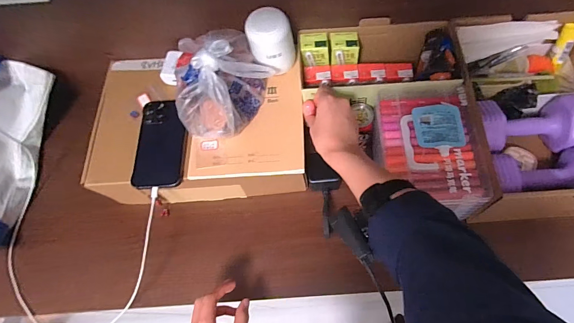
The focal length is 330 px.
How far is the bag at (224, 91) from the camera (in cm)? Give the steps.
Endpoints: (224, 29), (224, 137)
Physical span: about 17.4 cm
Span in the image = 137 - 29 = 108 px
Depth = focal length * physical span / span in the image = 330 * 17.4 / 108 = 53.2 cm
